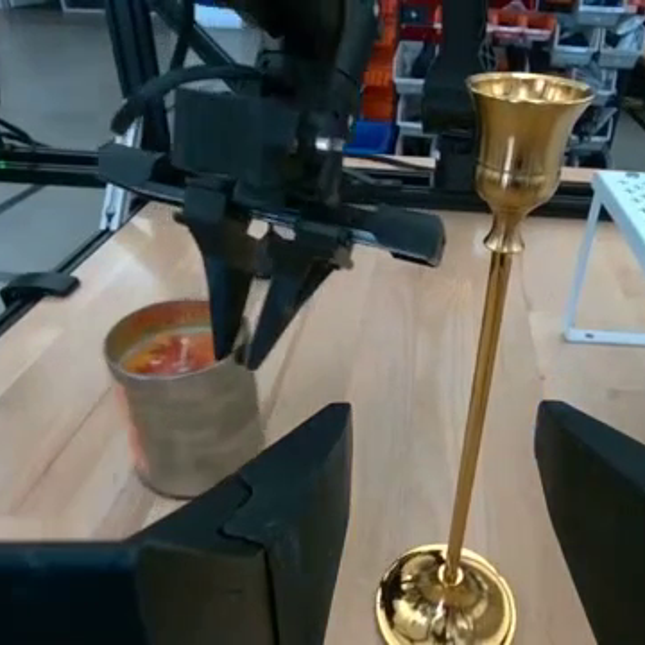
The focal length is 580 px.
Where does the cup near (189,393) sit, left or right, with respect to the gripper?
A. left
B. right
A. left
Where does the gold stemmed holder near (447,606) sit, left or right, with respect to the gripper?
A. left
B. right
B. right
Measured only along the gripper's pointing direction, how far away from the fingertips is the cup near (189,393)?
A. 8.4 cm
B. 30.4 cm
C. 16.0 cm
C. 16.0 cm
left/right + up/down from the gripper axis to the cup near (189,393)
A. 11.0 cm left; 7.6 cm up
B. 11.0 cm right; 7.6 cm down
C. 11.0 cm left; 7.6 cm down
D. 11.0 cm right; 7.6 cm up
C. 11.0 cm left; 7.6 cm down
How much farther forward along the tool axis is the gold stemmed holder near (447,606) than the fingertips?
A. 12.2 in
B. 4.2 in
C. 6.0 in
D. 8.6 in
B. 4.2 in
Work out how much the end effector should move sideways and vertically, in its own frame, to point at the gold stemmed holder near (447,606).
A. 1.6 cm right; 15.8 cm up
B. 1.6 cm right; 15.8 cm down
B. 1.6 cm right; 15.8 cm down
